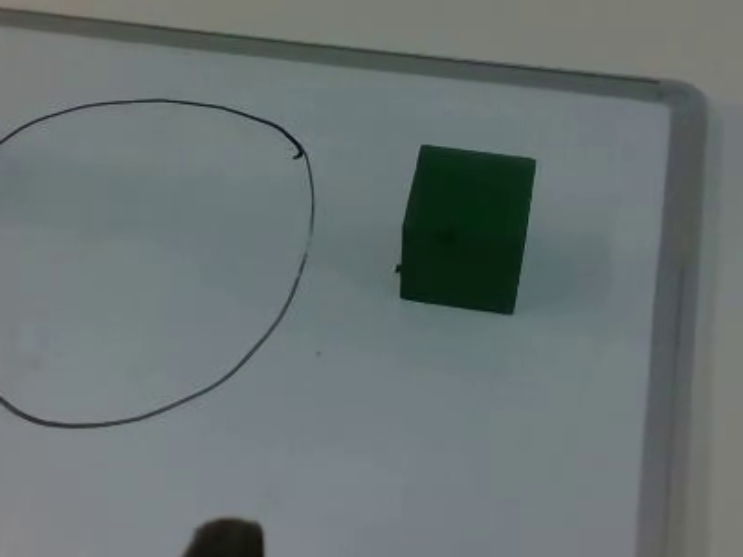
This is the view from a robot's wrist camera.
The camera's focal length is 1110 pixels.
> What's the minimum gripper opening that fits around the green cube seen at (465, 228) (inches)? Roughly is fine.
Just about 2 in.
